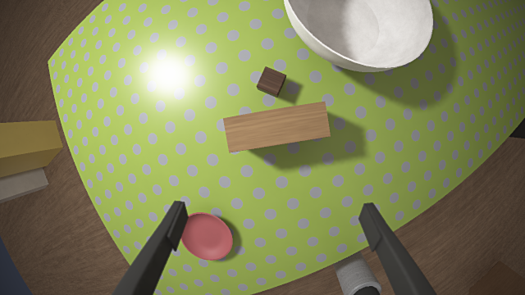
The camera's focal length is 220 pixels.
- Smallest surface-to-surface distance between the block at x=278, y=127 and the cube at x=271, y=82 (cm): 2.4
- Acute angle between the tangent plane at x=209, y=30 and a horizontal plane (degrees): 0
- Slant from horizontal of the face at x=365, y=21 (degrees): 0
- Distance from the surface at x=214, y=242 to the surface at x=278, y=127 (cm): 27.9
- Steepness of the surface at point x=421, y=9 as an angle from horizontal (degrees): 86
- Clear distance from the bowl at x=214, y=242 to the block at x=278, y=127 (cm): 13.7
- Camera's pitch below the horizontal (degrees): 83
